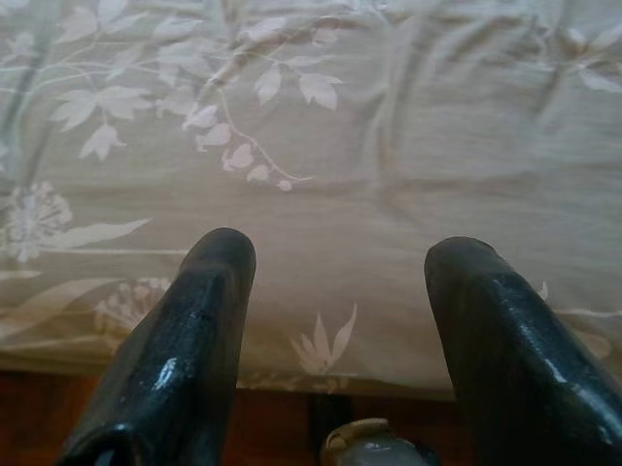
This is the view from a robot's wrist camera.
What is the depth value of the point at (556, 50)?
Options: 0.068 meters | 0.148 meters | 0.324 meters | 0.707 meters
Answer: 0.324 meters
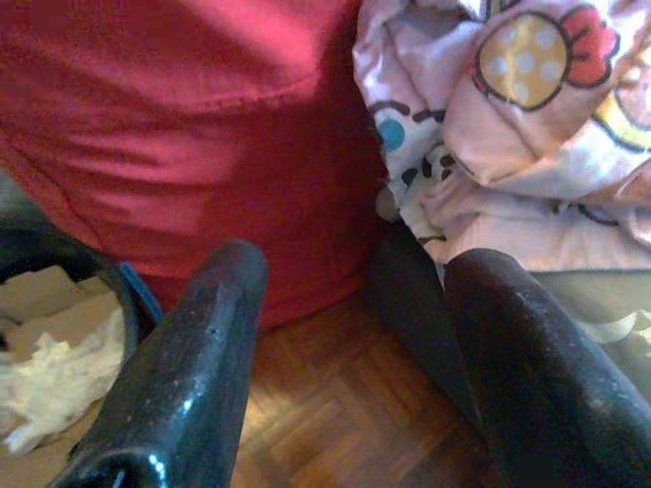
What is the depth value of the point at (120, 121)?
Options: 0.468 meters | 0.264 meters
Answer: 0.264 meters
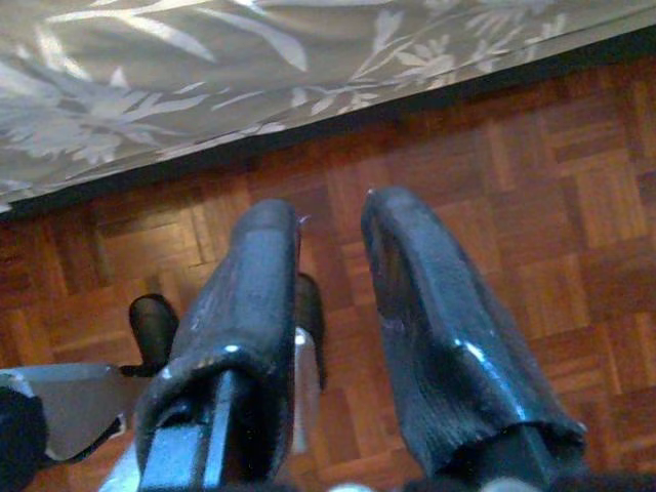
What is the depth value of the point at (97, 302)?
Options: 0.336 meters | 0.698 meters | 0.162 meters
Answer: 0.698 meters
